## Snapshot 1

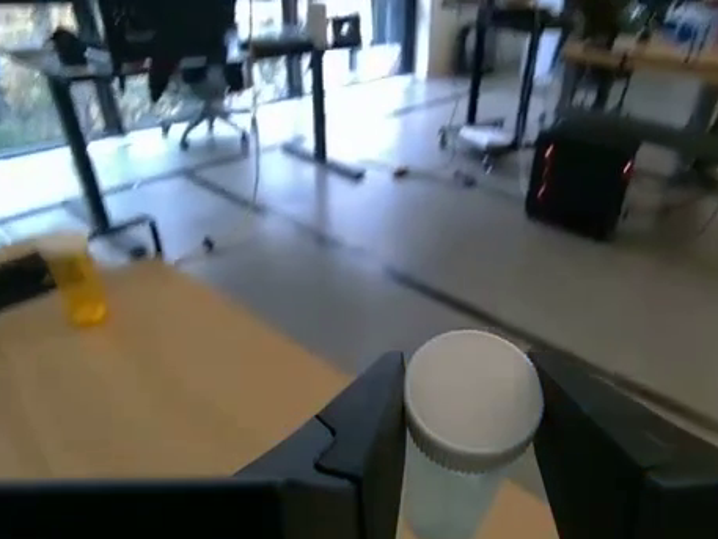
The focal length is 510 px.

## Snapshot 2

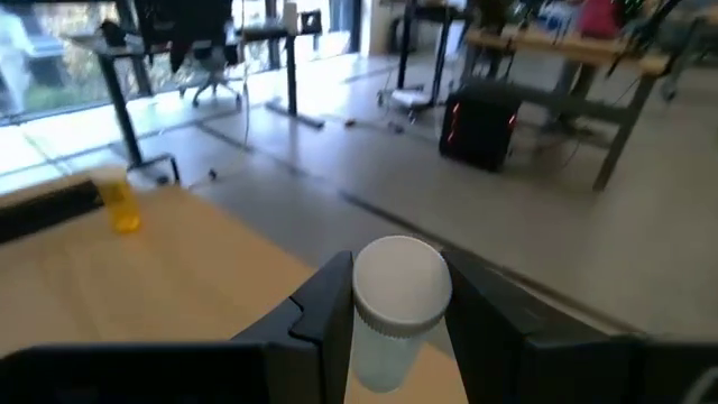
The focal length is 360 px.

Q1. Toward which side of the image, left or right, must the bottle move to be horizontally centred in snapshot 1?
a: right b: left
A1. a

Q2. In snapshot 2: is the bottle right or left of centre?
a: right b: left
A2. b

